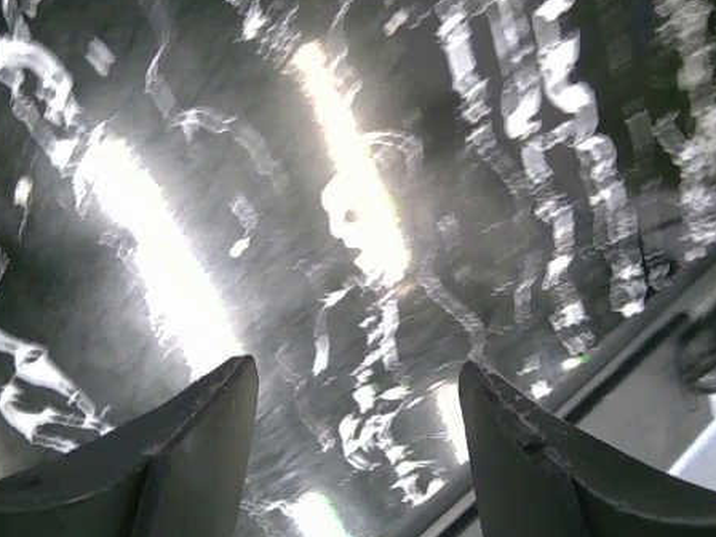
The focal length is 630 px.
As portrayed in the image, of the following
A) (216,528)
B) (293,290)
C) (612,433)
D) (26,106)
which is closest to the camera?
(216,528)

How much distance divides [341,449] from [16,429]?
0.160 metres

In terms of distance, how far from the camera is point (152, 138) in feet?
0.856

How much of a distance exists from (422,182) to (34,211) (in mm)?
189

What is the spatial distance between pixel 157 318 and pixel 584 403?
32.2 centimetres

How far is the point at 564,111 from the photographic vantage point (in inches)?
15.42

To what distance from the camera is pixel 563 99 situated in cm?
38.9

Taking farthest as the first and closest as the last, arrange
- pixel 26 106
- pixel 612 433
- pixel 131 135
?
pixel 612 433 > pixel 131 135 > pixel 26 106

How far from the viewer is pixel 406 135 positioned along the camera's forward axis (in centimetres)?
33.0

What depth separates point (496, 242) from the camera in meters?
0.376

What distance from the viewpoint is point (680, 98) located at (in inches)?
17.91

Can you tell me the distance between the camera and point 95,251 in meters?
0.255

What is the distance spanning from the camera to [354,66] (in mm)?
307

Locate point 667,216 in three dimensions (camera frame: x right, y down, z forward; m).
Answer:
(0.234, -0.039, 0.469)

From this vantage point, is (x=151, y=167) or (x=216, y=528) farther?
(x=151, y=167)

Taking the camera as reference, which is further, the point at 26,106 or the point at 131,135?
the point at 131,135

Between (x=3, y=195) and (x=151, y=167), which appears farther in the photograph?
(x=151, y=167)

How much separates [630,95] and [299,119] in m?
0.253

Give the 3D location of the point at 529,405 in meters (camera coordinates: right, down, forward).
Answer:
(0.030, 0.024, 0.108)

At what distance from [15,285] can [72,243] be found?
0.087 ft

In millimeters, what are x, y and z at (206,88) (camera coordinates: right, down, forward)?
(-65, -77, 270)

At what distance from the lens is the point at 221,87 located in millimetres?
274

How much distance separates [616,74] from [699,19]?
10.2 centimetres
